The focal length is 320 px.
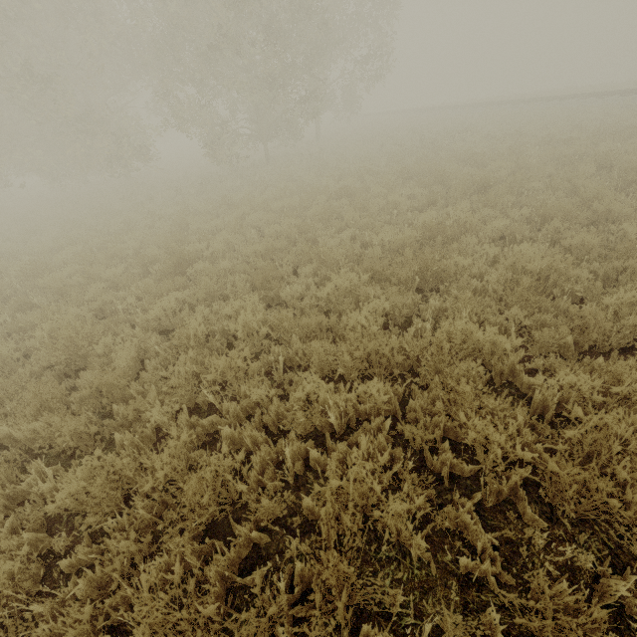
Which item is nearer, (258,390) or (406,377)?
(258,390)

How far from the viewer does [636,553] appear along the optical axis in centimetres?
242

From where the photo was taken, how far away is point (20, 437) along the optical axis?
4.01m

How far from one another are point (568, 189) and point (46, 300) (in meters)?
13.5

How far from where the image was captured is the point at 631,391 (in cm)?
308

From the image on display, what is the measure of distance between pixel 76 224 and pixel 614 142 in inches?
789

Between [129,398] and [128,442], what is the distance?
3.27 ft

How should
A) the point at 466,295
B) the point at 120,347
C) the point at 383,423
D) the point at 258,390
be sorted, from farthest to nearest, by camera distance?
the point at 120,347 → the point at 466,295 → the point at 258,390 → the point at 383,423

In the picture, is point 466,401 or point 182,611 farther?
point 466,401

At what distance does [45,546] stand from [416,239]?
7.06 m

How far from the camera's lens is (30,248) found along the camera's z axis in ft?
37.1

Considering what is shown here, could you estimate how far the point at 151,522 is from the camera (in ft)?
9.82

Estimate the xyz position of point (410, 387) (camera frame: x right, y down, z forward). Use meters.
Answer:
(1.19, 0.89, 4.11)

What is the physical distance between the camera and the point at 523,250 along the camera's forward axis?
579cm

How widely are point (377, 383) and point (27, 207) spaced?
24988 mm

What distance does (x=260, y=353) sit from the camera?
514 cm

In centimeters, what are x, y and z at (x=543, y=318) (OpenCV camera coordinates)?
(317, 1, 448)

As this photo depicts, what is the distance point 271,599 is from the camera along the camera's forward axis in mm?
2320

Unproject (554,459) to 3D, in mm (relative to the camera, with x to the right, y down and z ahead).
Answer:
(1928, 1149, 2598)

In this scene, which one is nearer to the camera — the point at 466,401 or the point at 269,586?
the point at 269,586

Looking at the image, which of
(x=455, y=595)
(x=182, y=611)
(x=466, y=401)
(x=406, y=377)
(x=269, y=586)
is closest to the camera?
(x=182, y=611)
